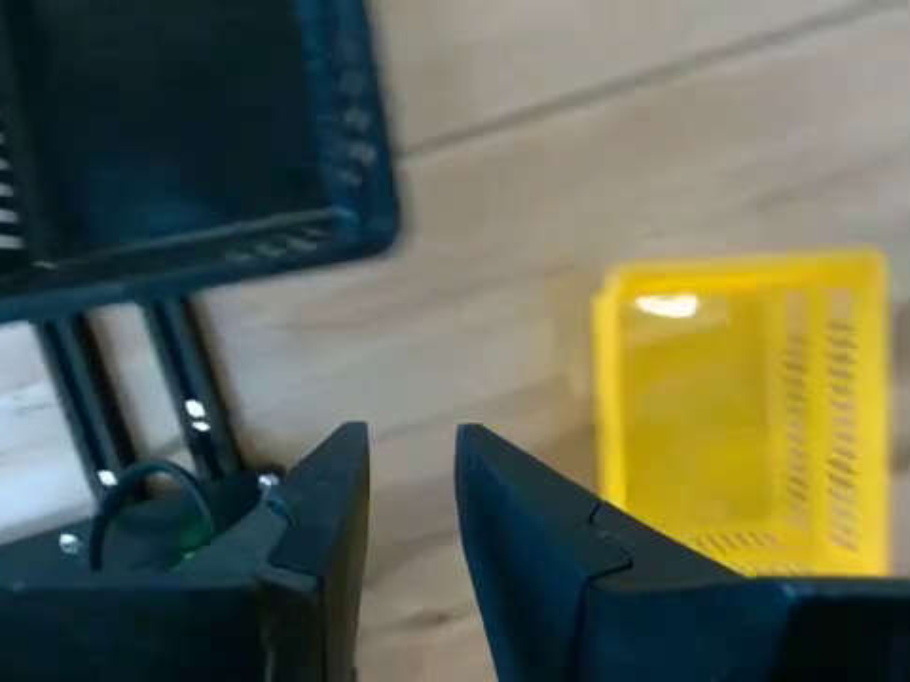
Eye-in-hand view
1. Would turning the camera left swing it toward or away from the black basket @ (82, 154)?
Toward
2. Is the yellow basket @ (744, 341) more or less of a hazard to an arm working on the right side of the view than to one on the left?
More
